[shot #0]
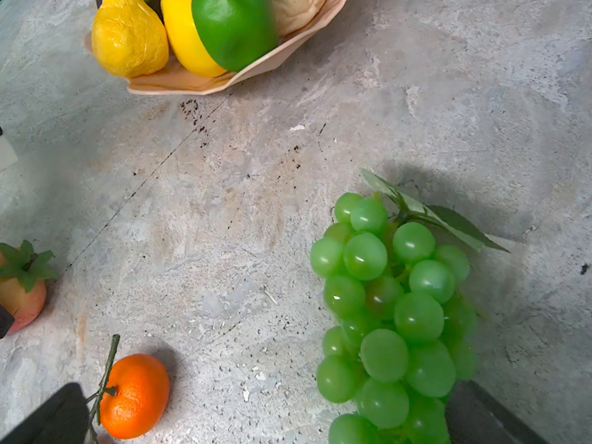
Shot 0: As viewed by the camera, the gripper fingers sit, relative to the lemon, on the right.
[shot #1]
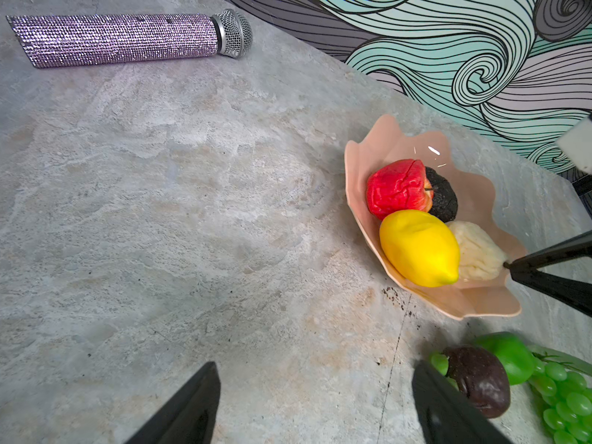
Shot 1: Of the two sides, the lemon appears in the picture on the right.
